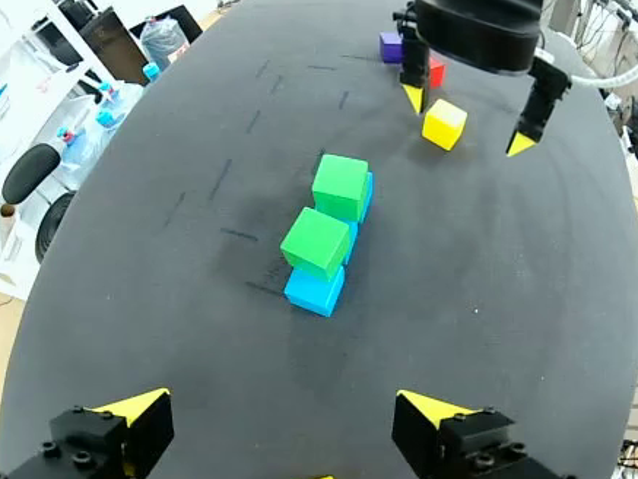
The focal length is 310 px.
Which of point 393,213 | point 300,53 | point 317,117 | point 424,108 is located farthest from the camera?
point 300,53

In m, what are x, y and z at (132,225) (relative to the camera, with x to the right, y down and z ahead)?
(-0.186, -0.019, 0.268)

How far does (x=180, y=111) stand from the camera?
0.332 meters

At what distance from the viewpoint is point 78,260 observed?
26.0 cm

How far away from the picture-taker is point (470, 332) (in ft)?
0.645

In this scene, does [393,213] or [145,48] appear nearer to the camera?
[393,213]

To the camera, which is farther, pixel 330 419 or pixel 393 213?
pixel 393 213

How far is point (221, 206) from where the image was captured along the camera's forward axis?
26.2 cm

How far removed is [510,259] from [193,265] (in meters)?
0.263

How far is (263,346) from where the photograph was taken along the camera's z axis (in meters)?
0.208

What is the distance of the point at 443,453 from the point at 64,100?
74.92 inches

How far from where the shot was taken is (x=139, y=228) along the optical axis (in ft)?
0.869

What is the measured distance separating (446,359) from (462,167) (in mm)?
167

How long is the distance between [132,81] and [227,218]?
1771 millimetres

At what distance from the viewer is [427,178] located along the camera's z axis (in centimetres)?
25.2

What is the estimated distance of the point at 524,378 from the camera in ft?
0.578

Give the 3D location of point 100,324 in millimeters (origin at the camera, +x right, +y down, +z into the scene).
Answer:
(-205, 75, 227)

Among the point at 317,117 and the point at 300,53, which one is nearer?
the point at 317,117

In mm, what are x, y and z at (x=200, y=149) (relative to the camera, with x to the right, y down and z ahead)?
(-120, -98, 297)

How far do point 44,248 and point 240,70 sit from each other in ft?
3.272

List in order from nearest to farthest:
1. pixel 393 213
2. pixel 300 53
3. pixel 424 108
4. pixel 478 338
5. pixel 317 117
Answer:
pixel 478 338 → pixel 393 213 → pixel 424 108 → pixel 317 117 → pixel 300 53

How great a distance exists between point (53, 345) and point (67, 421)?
0.930 ft

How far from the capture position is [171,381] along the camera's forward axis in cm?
20.1
